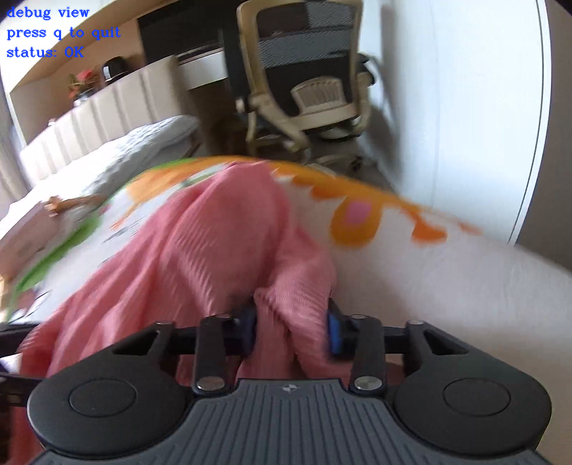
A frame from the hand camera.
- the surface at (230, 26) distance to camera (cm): 60.2
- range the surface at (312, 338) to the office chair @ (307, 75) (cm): 95.1
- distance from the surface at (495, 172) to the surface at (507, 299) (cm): 48.2
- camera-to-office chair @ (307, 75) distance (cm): 81.2
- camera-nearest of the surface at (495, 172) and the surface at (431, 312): surface at (431, 312)
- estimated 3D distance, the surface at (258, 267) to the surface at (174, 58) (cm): 144.3
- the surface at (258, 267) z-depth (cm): 14.7
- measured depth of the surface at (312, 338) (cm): 10.6
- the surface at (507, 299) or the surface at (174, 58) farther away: surface at (174, 58)
